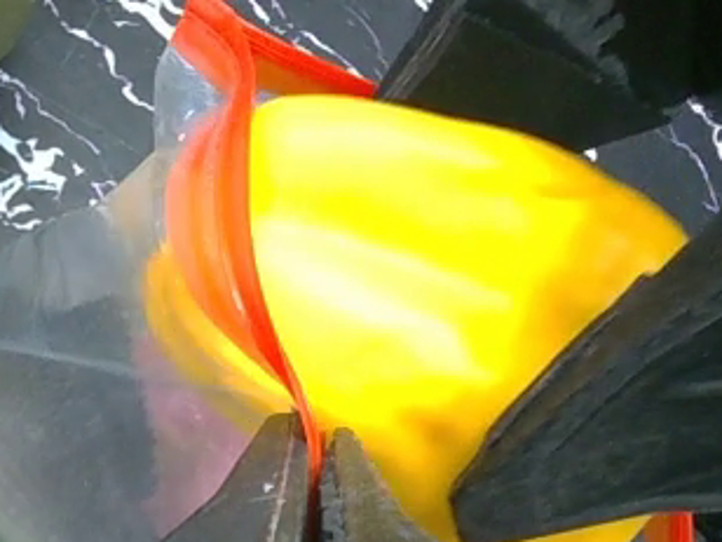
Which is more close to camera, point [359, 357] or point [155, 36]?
Point [359, 357].

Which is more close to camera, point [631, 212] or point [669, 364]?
Point [669, 364].

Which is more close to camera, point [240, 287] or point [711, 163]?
Point [240, 287].

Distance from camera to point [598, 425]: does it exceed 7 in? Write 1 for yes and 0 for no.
0

